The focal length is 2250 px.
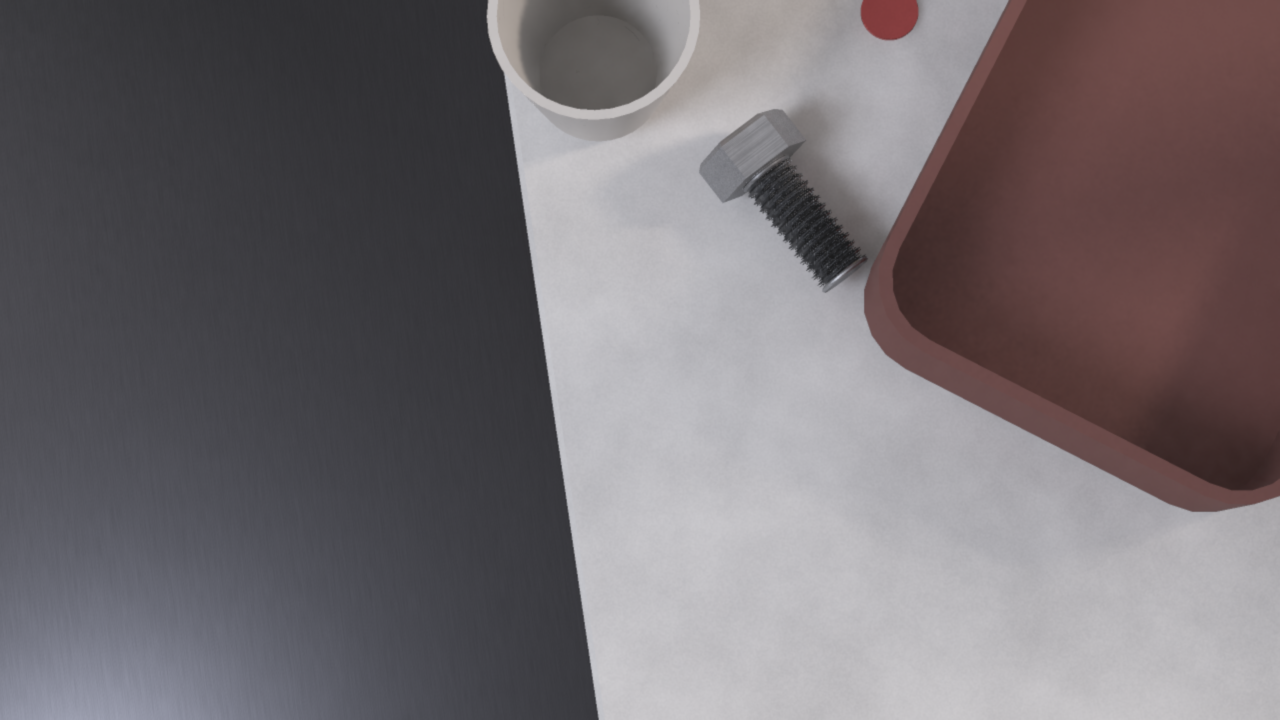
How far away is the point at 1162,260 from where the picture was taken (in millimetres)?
773

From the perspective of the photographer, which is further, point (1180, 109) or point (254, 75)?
point (254, 75)

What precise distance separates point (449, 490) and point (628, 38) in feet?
2.774

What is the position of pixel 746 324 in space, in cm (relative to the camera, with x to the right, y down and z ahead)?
(3.7, -1.2, 77.5)

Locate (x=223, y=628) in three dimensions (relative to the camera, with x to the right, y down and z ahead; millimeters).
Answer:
(-292, 189, 1582)

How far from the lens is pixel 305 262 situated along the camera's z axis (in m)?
1.612

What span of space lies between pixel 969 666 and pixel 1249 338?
14.8 centimetres

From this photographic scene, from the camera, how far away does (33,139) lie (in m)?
1.623

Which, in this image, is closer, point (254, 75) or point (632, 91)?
point (632, 91)

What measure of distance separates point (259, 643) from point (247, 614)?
0.072 ft

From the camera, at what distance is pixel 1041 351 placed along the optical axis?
2.524 ft

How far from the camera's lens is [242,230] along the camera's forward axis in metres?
1.615

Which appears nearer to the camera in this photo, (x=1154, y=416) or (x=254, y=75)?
(x=1154, y=416)

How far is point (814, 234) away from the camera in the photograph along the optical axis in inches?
29.66

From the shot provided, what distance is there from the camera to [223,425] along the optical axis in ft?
5.244

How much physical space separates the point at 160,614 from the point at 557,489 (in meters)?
0.292

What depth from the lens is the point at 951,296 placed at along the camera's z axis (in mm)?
771

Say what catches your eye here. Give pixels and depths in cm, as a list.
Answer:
- cup [594, 58]: 78.2 cm
